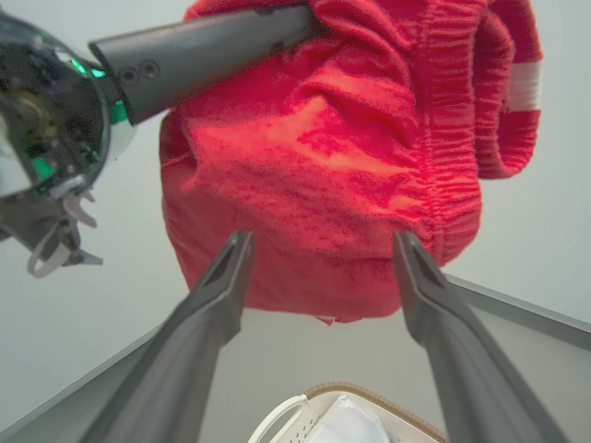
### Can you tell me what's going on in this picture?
A red cloth is held up by a dark robotic arm on the left, above a white basket, with the camera's own two gripper fingers showing in front against a plain pale background.

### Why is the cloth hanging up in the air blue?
The cloth isn't blue; it's bright red with a small white patch near one edge.

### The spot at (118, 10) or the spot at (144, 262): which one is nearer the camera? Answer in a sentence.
That would be the spot at (118, 10).

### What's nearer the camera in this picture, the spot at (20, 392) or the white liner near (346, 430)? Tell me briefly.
the white liner near (346, 430)

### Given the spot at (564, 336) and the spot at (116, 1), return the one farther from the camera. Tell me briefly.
the spot at (564, 336)

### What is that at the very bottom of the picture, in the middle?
It's a white basket with a handle and a tan rim, with something white inside it.

